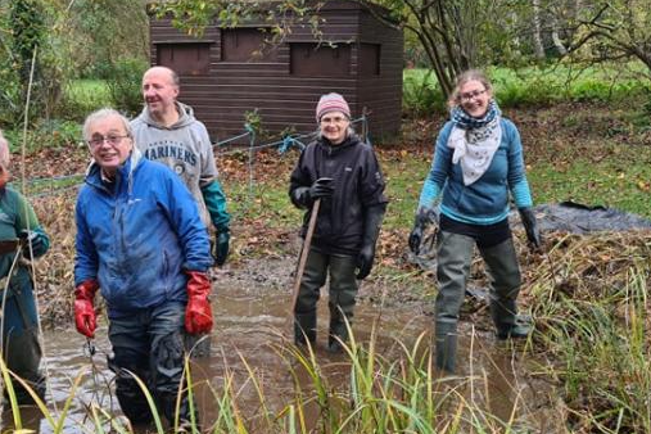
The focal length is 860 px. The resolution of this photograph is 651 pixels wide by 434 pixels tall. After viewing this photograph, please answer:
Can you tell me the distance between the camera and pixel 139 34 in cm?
2590

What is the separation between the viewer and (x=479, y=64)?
721 inches

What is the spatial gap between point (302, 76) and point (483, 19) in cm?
416

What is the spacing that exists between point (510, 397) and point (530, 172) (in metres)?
8.47

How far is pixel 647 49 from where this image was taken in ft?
61.8

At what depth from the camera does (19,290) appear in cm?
427

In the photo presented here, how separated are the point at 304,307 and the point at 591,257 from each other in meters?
2.24

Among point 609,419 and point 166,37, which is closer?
point 609,419

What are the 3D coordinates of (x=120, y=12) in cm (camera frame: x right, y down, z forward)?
(-612, -610, 2551)

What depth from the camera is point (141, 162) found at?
3902 mm

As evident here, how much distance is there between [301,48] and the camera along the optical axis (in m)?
16.5

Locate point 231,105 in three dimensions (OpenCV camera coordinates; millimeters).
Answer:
(-1854, -2188, 16975)

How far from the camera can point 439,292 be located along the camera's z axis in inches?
206

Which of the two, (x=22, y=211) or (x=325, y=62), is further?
(x=325, y=62)

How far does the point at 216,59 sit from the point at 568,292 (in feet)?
39.3

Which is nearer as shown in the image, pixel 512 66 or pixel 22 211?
pixel 22 211

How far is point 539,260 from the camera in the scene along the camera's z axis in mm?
7100

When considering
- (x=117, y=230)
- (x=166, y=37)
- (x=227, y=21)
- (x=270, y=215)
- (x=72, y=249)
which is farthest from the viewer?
(x=166, y=37)

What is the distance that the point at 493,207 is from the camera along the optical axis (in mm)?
5214

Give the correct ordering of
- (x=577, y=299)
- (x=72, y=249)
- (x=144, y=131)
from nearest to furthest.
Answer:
(x=144, y=131), (x=577, y=299), (x=72, y=249)

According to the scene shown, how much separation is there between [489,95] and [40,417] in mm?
3159

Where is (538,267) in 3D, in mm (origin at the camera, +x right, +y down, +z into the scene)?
(1671, 400, 6881)

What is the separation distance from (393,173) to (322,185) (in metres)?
8.00
